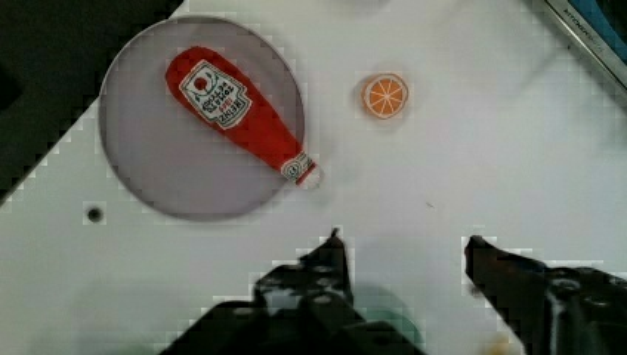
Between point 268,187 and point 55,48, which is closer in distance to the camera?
point 268,187

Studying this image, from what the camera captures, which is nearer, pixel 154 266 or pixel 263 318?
pixel 263 318

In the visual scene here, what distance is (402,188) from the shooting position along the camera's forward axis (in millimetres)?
561

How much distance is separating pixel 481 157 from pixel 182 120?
36.3cm

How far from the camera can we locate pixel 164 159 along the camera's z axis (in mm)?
534

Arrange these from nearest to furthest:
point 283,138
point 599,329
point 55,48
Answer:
point 599,329
point 283,138
point 55,48

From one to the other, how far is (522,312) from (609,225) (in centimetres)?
52.1

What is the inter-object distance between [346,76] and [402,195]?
162 mm

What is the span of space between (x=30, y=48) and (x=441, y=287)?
1.06 meters

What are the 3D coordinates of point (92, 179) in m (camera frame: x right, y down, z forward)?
(-0.266, 0.006, 0.536)

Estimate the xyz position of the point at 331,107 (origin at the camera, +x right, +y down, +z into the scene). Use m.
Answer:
(0.015, -0.081, 0.552)

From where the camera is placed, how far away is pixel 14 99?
1076 mm

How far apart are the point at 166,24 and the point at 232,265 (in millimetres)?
292

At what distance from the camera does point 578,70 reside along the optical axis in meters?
0.57

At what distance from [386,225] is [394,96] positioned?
0.16 m

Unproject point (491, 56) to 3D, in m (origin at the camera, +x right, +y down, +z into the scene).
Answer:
(0.213, -0.145, 0.565)

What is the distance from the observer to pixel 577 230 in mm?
564

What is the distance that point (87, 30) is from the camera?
107.3cm

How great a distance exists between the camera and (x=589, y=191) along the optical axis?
56.7 cm

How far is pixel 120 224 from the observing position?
1.774 feet

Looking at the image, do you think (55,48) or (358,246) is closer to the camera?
(358,246)

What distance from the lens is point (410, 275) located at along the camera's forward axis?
558mm

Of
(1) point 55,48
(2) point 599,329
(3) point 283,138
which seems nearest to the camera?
(2) point 599,329
